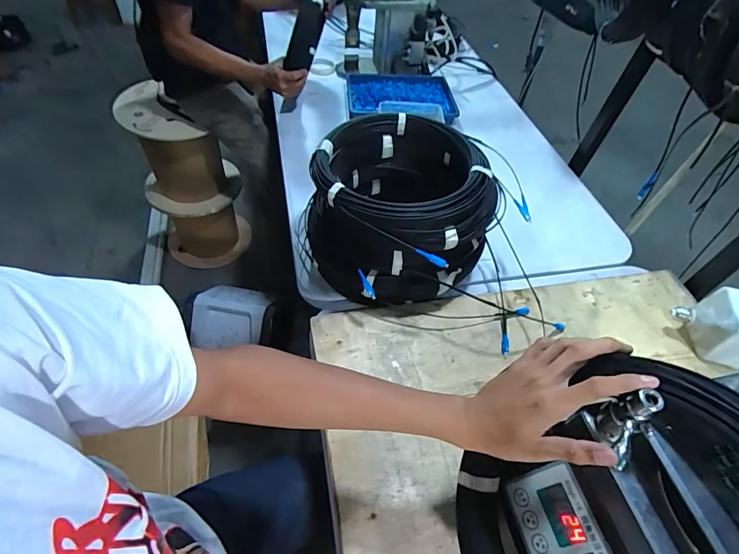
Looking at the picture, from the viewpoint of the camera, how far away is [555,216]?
985mm

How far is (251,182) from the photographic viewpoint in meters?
1.70

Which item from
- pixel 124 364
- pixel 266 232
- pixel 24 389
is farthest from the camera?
pixel 266 232

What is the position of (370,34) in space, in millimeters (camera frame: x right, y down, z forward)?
(4, -924, 1577)

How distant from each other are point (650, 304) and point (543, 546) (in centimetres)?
57.4

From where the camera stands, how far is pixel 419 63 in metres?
1.39

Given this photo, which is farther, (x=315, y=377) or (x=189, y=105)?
(x=189, y=105)

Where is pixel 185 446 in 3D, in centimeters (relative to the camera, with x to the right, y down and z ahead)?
(-30.1, 27.6, 66.2)

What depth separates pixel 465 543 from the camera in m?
0.44

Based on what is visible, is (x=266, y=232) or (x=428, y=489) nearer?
(x=428, y=489)

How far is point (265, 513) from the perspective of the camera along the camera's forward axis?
2.028 feet

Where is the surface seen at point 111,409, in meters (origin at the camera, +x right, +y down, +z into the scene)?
(-0.174, 0.089, 0.273)

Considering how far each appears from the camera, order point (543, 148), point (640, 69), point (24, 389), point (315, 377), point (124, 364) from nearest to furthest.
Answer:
1. point (24, 389)
2. point (124, 364)
3. point (315, 377)
4. point (640, 69)
5. point (543, 148)

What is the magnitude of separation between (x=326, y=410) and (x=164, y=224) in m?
1.71

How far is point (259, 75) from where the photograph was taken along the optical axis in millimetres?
1102

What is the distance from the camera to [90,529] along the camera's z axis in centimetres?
23.1

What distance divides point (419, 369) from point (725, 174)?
1.15 m

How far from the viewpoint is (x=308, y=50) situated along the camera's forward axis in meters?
1.27

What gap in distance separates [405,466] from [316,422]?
21.9cm

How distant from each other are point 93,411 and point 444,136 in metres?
0.69

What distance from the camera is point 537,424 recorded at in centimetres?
37.2

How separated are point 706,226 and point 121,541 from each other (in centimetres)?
161.8

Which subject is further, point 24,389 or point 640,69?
point 640,69
